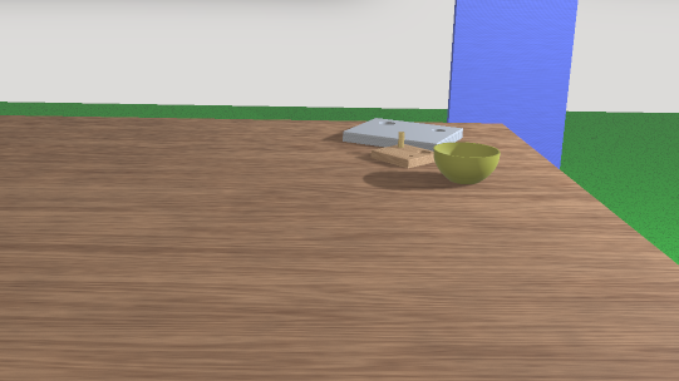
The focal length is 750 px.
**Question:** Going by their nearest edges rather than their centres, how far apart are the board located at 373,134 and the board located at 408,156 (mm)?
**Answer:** Approximately 11mm.

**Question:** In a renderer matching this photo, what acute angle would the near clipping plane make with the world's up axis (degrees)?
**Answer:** Approximately 17 deg.

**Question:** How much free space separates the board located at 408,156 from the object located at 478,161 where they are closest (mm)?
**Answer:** Approximately 50mm.

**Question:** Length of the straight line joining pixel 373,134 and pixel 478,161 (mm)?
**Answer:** Approximately 276mm.

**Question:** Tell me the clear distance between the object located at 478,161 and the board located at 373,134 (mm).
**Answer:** Approximately 106mm.

